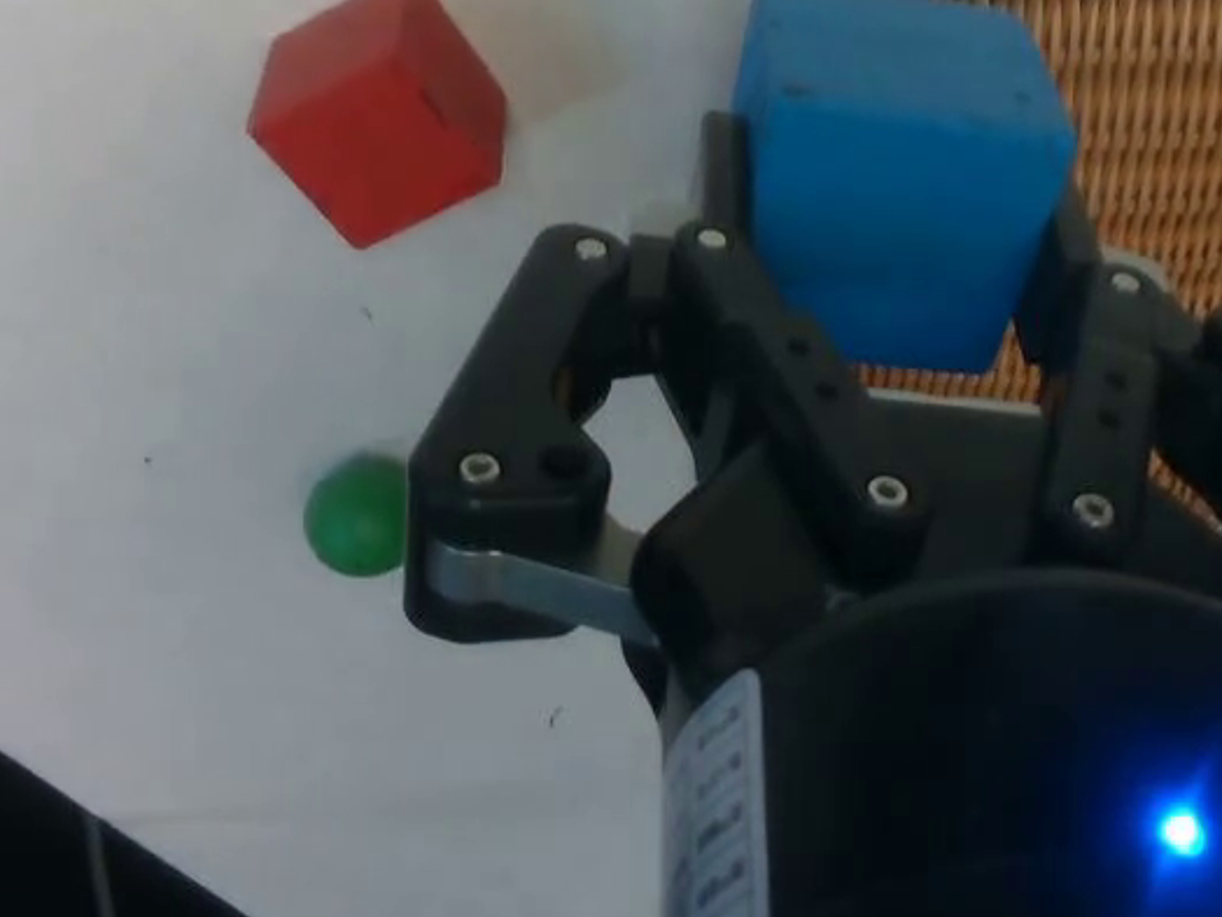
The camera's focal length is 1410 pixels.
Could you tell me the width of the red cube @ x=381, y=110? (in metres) 0.067m
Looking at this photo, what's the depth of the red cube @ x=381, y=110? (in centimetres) 37.9cm
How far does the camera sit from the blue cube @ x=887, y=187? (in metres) 0.201m
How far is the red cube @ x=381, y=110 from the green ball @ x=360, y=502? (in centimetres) 17.6cm
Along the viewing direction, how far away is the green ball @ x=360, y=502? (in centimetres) 50.7cm
